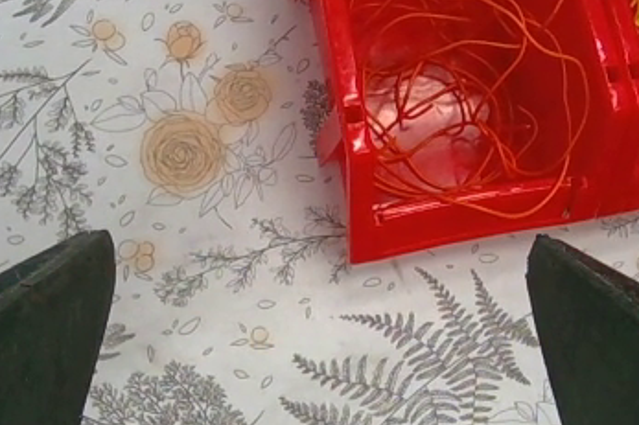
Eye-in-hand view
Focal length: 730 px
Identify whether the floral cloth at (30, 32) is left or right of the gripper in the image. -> For the floral cloth at (30, 32), it's left.
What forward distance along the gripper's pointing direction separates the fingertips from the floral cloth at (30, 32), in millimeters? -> Around 187 mm to go.
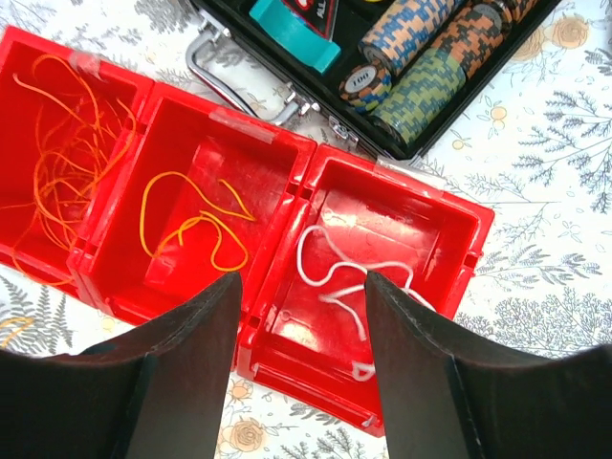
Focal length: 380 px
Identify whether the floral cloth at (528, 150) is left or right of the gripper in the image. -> For the floral cloth at (528, 150), it's right.
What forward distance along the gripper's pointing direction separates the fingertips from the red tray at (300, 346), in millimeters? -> Around 48 mm to go.
